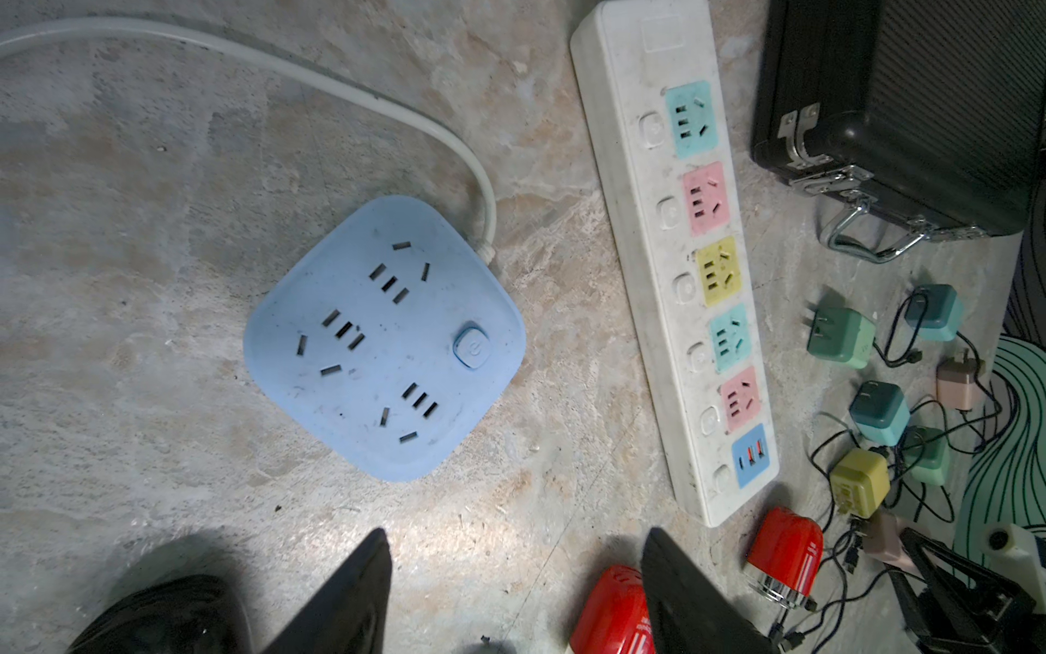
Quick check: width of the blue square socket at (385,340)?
about 9.7 cm

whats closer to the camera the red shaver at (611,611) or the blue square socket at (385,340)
the blue square socket

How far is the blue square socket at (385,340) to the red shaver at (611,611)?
about 21.1 cm

